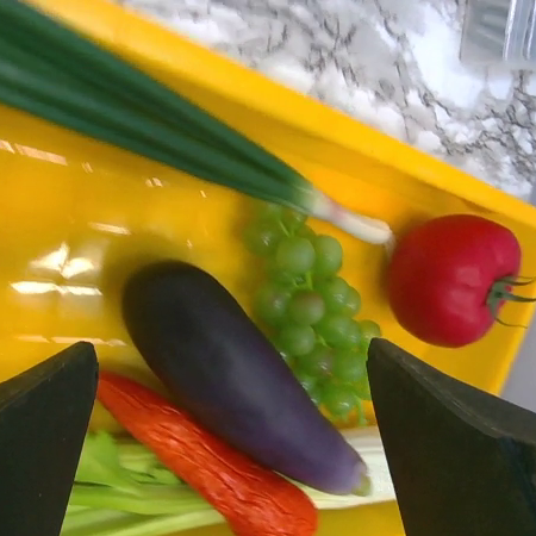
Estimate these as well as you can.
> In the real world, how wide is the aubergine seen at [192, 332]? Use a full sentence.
The real-world width of the aubergine seen at [192, 332] is close to 48 millimeters.
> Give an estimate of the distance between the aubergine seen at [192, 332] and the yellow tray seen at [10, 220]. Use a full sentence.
A string stretched from the aubergine seen at [192, 332] to the yellow tray seen at [10, 220] would measure 84 millimeters.
